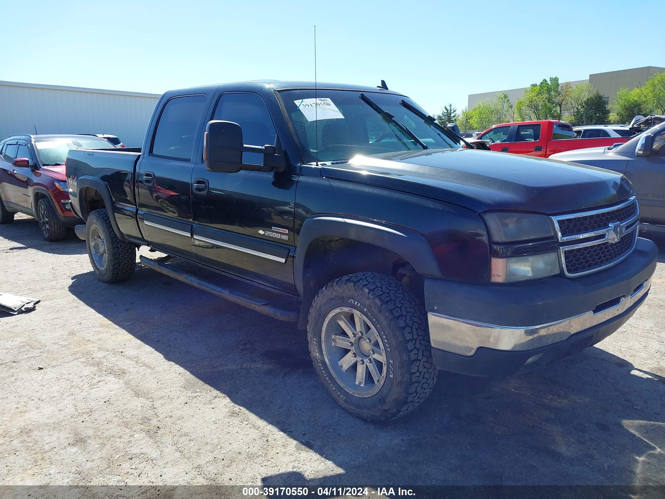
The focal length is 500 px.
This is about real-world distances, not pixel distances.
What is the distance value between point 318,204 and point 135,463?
1706 mm

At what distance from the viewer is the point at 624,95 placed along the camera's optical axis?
5809cm

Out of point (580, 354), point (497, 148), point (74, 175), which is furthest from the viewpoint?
point (497, 148)

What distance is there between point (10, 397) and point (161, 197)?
1873 millimetres

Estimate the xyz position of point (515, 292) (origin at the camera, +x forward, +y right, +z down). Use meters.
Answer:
(2.32, 0.84, 0.20)

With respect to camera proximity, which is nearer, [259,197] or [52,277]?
[259,197]

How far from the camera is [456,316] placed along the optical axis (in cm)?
239

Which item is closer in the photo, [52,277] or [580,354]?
[580,354]

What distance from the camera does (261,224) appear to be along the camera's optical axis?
11.1 feet

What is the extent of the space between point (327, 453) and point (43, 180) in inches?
294

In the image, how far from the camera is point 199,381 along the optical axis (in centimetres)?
346

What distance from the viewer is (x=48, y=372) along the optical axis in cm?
362

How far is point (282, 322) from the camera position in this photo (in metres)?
4.54

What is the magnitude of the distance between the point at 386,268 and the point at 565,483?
1.43 meters

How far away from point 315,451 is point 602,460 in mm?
1456

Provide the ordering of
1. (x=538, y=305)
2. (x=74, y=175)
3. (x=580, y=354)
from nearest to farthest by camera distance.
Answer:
1. (x=538, y=305)
2. (x=580, y=354)
3. (x=74, y=175)

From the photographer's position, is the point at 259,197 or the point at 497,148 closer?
the point at 259,197

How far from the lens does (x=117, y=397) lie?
3242 millimetres

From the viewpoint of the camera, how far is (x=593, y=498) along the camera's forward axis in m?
2.27

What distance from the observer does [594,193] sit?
2.75m

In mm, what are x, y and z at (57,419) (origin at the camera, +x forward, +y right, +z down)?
(3008, -1648, 1020)

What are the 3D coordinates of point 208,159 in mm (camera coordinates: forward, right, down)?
(3070, -760, -549)

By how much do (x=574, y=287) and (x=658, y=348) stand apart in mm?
1952
